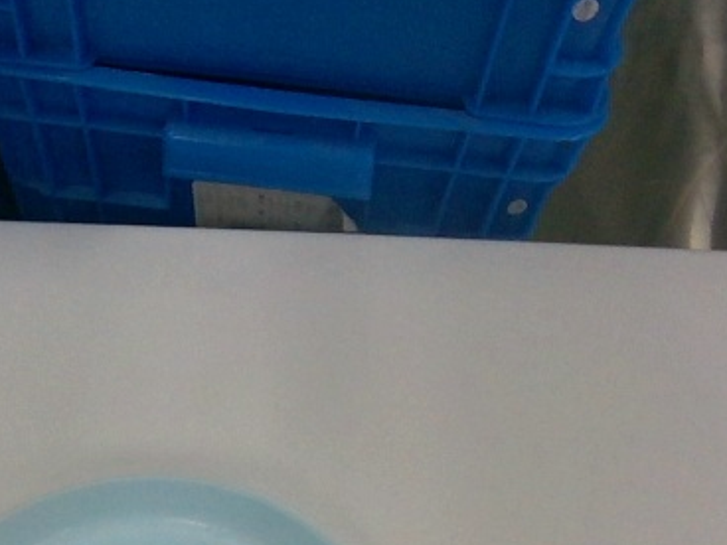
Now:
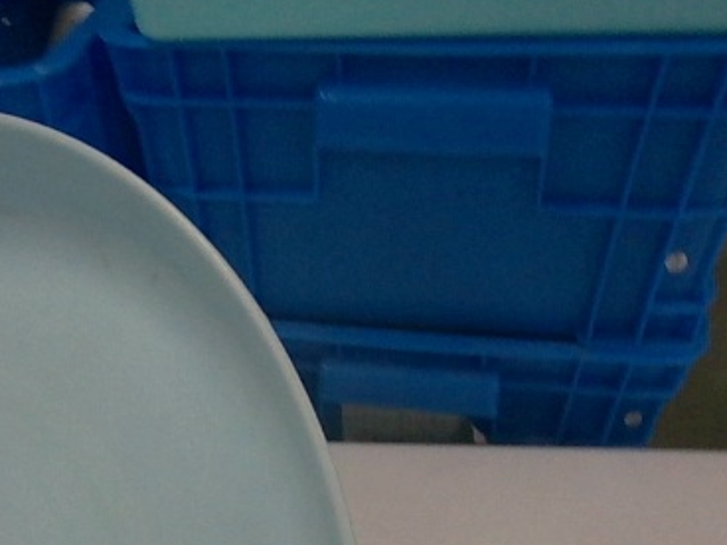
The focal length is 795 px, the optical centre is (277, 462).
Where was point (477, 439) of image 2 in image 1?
[346, 227]
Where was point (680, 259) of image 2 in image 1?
[590, 7]
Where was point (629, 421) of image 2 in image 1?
[512, 210]
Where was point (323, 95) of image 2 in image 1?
out of view
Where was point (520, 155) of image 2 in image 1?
out of view
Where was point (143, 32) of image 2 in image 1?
out of view
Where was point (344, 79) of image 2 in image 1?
out of view
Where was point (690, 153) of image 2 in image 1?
out of view
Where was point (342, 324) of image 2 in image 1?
[190, 76]
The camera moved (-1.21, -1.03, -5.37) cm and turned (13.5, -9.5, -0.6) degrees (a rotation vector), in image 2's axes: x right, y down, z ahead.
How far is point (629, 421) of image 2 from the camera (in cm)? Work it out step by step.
In image 1: (512, 210)
Lens distortion: small
Without the rotation = (512, 210) rotated by (-13.5, 9.5, 0.6) degrees = (651, 399)
Disparity in x = 651 - 629 = 22 px
Pixels from centre = 651 - 277 = 374 px
Depth = (focal length * move right - pixels from centre * move ahead) / disparity = (795 * (-1.21) - 374 * (-5.37)) / 22 = (-961.95 - (-2008.38)) / 22 = 1046.43 / 22 = 47.6 cm
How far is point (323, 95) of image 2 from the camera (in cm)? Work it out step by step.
In image 1: out of view, so can't triangulate
Estimated depth: about 35.3 cm
